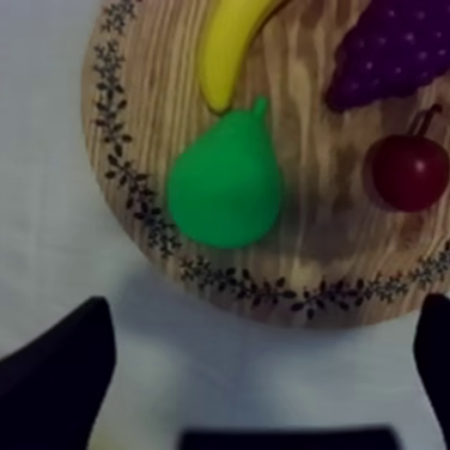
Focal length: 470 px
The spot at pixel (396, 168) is 4.3 cm above the table.
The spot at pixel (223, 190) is 5.9 cm above the table.
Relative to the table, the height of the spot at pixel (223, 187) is 5.9 cm.
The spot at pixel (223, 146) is 5.3 cm above the table.
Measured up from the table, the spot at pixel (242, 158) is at 5.5 cm.
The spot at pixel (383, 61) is 4.4 cm above the table.
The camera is 31.4 cm above the table.
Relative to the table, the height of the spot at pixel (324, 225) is 0.0 cm.
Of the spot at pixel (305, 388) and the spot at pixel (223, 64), the spot at pixel (305, 388) is lower.
